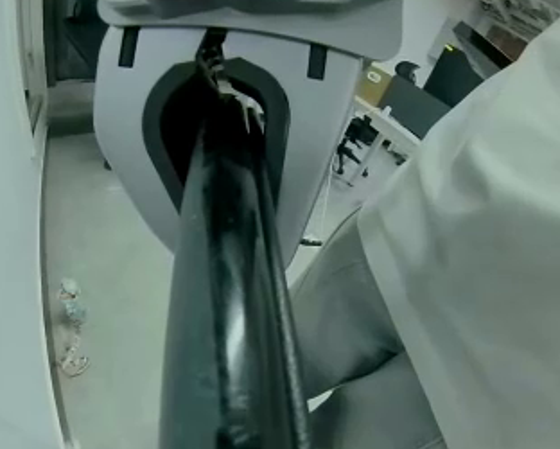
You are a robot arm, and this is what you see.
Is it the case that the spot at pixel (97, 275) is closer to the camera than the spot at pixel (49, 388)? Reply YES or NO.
NO
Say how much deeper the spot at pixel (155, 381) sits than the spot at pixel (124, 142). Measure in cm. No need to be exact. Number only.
69
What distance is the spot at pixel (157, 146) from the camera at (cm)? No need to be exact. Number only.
11
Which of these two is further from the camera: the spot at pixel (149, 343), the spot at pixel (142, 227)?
spot at pixel (142, 227)
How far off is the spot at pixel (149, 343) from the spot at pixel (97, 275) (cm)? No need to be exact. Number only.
43
